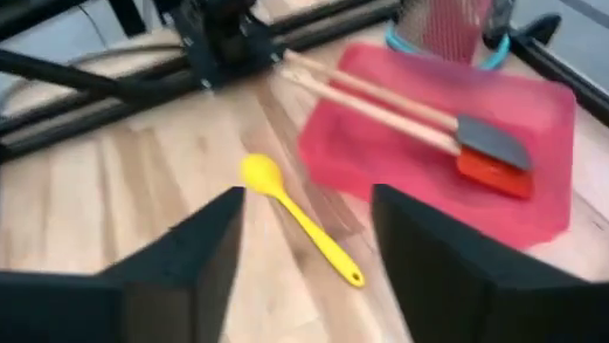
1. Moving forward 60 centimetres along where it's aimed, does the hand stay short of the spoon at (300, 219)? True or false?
false
